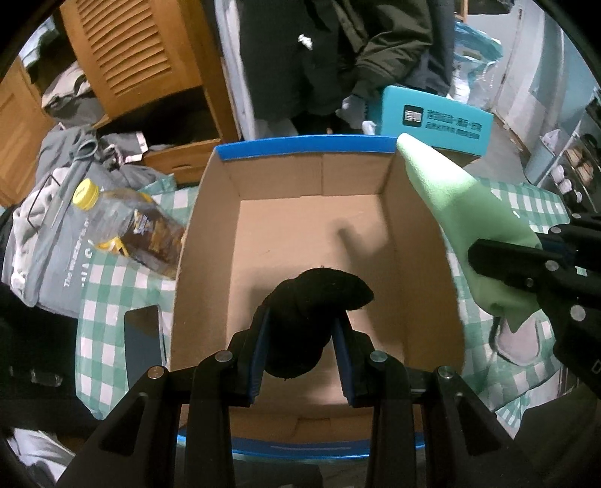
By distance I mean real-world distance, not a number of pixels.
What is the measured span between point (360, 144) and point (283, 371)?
23.9 centimetres

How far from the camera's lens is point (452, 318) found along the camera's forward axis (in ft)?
0.481

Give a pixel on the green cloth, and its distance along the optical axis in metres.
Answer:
(458, 210), 0.094 metres

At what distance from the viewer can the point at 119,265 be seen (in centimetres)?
31.6

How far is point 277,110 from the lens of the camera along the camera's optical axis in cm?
44.7

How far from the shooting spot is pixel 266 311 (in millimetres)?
109

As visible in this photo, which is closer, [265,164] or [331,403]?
[331,403]

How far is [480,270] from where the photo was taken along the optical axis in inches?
3.59

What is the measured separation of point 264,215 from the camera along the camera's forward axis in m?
0.327

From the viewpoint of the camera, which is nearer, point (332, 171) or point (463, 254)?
point (463, 254)

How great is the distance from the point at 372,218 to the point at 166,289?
319 mm

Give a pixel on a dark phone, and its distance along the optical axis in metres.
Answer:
[143, 338], 0.261 metres

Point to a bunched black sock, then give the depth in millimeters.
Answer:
(308, 323), 105 millimeters

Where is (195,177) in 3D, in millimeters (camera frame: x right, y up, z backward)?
(-400, 291, -788)

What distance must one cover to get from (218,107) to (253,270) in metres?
0.561

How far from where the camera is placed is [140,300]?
294 mm

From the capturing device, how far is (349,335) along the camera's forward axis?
0.092 meters

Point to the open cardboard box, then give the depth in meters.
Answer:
(286,240), 0.308 meters

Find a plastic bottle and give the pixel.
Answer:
(128, 225)

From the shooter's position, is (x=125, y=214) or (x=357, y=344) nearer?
(x=357, y=344)

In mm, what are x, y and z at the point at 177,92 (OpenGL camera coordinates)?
(-343, 453, -464)

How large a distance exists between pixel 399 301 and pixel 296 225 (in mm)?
169
